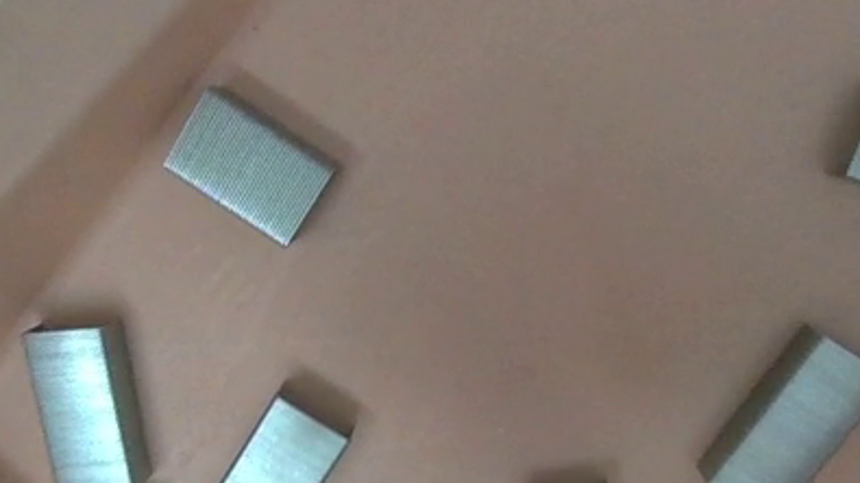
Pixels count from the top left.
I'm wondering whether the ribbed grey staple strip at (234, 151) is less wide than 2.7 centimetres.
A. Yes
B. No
A.
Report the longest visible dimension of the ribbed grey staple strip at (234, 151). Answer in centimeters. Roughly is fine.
2 centimetres
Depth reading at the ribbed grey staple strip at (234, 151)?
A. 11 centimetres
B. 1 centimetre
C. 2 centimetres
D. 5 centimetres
A.
